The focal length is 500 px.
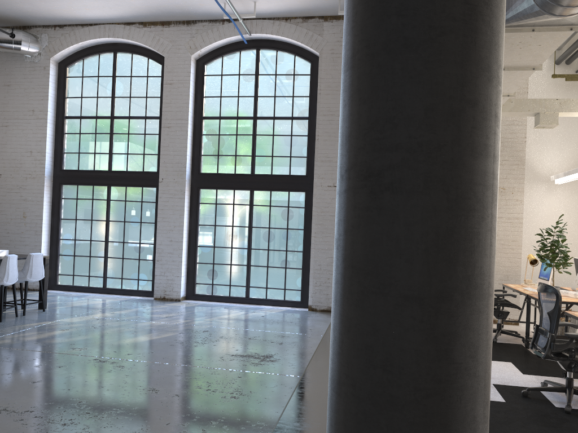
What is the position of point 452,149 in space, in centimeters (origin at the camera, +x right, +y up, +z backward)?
(47, 22, -145)

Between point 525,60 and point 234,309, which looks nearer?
point 525,60

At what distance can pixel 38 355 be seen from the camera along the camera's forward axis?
5.43 meters

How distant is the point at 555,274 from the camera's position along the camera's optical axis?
842cm

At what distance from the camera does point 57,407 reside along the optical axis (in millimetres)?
3961

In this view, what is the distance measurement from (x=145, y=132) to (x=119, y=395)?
687 cm

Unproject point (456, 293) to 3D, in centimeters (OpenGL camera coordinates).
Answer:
(49, -20, -145)

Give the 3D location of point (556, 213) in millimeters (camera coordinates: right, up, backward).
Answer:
(4503, 173, -8433)

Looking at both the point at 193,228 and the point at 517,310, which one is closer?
the point at 517,310

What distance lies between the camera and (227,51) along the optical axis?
9.78 m

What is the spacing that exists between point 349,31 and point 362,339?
3.23 feet

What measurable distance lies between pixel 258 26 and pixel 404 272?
888cm

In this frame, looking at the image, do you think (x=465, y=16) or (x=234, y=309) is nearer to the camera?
(x=465, y=16)

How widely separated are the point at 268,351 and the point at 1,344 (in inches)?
122

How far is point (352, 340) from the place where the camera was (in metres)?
1.55

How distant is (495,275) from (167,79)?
7065 millimetres

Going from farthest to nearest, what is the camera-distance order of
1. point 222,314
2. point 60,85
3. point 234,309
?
point 60,85
point 234,309
point 222,314

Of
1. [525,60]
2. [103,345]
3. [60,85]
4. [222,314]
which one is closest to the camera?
[525,60]

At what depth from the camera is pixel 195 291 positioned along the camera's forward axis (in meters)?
9.86

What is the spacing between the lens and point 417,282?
56.9 inches

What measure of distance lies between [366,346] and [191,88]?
899 centimetres

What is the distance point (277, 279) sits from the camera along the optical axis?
9.60 metres

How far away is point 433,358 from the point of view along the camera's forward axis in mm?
1440
